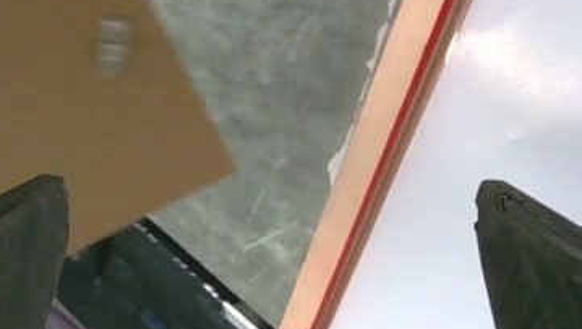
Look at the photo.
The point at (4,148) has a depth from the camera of 227 millimetres.
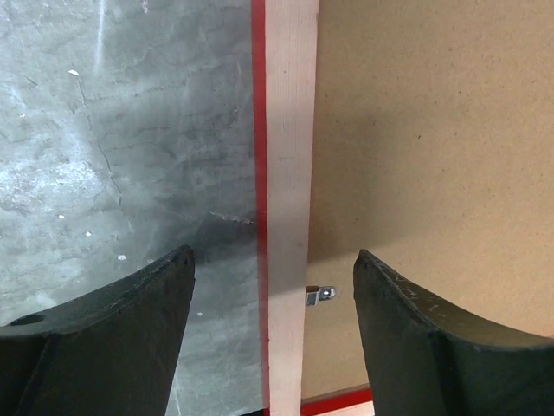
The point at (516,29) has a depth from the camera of 134 millimetres.
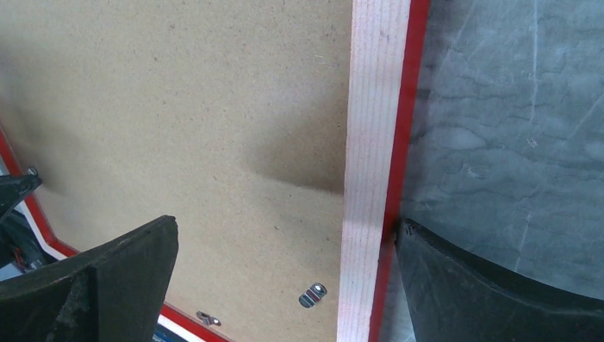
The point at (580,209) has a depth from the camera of 114 millimetres.
